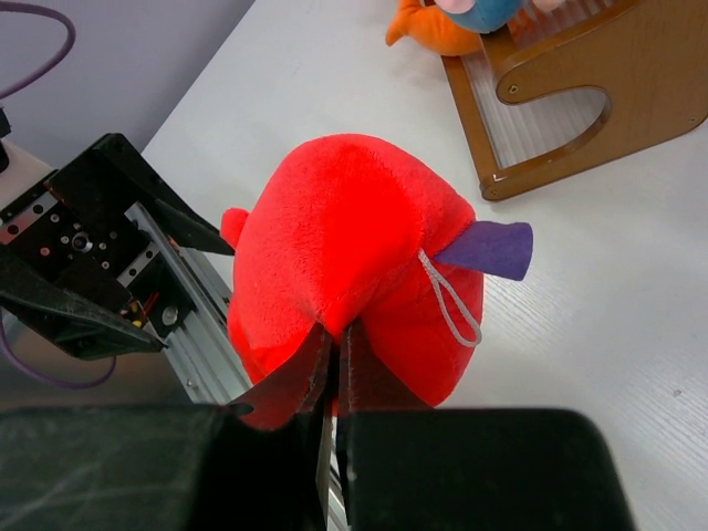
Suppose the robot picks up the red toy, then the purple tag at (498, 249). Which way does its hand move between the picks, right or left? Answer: right
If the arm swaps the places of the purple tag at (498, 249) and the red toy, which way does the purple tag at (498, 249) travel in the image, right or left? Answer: left
